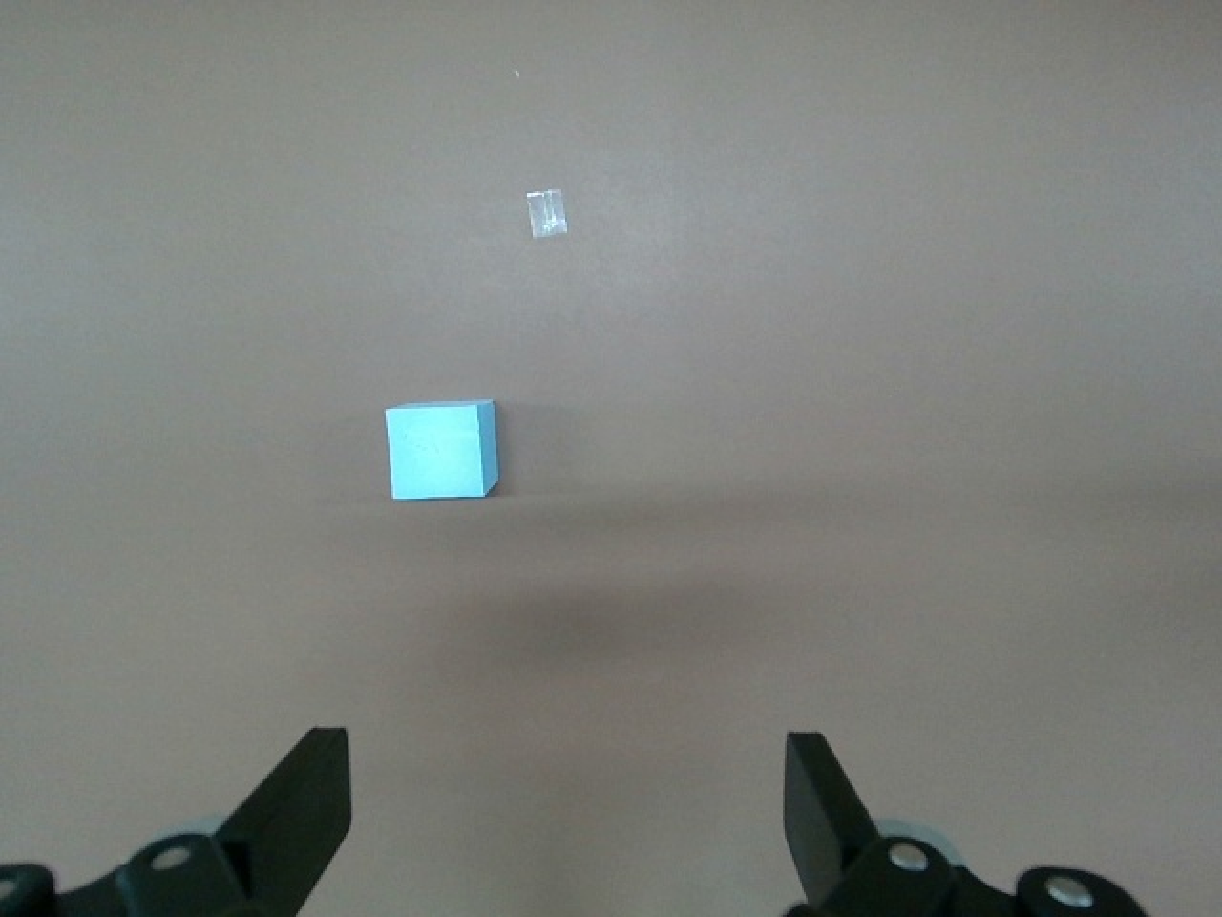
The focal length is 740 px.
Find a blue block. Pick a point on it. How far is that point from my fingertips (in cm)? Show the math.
Where the fingertips would meet: at (570, 746), depth ≈ 16.4 cm
Blue block: at (443, 440), depth ≈ 47.3 cm
Ahead = object depth − fingertip depth = 47.3 − 16.4 = 30.9 cm
Right of the fingertips ≈ -10.0 cm
Down from the fingertips ≈ -7.9 cm
Total distance = √(ahead² + right² + down²) = √(30.9² + (-10.0)² + (-7.9)²) = 33.4 cm
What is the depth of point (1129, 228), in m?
0.51
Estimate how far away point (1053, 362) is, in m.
0.53
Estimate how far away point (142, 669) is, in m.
0.57
